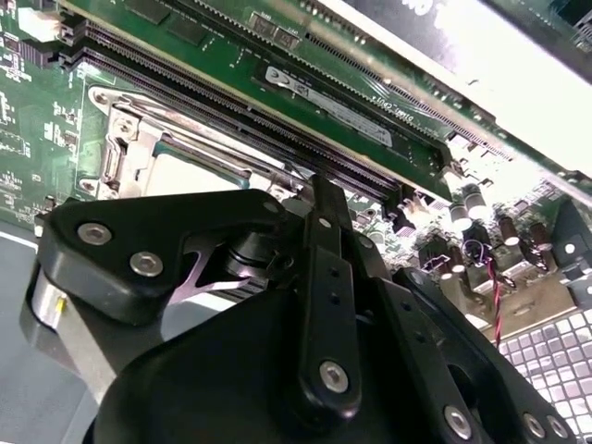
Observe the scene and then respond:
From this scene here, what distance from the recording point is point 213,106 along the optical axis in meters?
0.140

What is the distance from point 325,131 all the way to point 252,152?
0.174 ft

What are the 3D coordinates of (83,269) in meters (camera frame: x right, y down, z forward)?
(-0.040, 0.010, 0.069)

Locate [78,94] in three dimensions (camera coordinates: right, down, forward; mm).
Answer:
(-87, -50, 146)

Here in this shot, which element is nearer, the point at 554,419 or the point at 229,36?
the point at 554,419

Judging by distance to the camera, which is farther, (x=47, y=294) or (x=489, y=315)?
(x=489, y=315)

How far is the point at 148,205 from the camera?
0.295ft

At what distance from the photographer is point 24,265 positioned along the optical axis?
0.685 feet

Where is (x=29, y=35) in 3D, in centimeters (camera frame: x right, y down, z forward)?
(-9.6, -6.6, 13.0)

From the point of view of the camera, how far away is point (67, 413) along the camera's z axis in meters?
0.183

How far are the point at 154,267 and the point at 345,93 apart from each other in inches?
3.68

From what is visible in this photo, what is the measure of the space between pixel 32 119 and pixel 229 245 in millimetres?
118

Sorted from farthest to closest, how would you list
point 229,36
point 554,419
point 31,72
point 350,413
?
point 31,72
point 229,36
point 554,419
point 350,413

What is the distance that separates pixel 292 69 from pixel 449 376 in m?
0.101

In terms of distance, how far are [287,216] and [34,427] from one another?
166mm

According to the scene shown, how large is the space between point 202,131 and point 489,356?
0.419 feet

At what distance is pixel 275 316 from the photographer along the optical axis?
8.0 cm

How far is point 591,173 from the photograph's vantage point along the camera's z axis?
2.57 inches

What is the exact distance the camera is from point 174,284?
0.074 m

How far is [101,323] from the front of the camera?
0.071m

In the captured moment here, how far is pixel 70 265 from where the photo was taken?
0.226 feet

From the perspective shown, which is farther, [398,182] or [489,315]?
[489,315]

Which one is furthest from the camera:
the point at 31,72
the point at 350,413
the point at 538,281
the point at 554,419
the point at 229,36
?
the point at 538,281
